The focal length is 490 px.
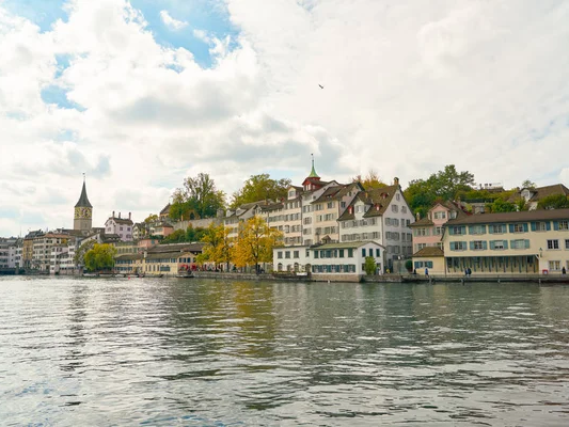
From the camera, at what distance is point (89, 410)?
1143 centimetres

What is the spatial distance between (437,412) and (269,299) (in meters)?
33.4

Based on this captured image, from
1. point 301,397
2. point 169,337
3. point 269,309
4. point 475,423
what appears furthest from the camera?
point 269,309

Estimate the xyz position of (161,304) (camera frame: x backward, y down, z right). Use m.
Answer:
(-40.11, 7.51, -10.07)

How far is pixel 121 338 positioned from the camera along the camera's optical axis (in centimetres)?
2194

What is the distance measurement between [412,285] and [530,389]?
168ft

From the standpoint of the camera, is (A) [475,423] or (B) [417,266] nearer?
(A) [475,423]

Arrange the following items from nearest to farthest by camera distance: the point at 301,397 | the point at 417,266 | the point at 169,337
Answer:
the point at 301,397, the point at 169,337, the point at 417,266

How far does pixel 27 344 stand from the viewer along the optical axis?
20713mm

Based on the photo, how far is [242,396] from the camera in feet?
39.6

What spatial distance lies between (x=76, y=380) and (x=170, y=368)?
270 cm

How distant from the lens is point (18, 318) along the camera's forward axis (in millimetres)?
30906

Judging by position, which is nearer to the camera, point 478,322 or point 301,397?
point 301,397

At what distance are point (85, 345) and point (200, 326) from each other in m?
6.49

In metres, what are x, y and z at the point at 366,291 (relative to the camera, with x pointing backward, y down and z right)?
(-51.64, 8.37, 8.76)

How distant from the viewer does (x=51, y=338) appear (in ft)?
72.7

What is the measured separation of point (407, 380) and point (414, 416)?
10.1 ft

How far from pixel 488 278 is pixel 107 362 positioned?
55.7 meters

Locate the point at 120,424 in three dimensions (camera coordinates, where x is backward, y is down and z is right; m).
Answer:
(-10.38, 4.48, -3.48)

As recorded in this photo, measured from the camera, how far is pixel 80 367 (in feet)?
52.3

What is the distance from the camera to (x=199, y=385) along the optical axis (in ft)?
43.4

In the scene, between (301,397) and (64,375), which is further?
(64,375)

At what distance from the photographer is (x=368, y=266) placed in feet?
243
